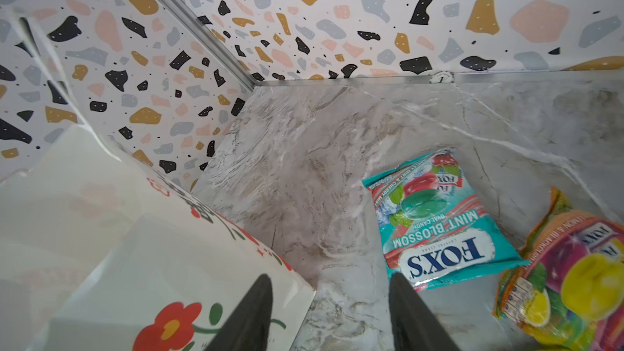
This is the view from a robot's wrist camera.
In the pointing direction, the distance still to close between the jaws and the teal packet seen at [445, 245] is 122 mm.
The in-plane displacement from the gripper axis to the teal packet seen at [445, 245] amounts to 128 mm to the right and 112 mm down.
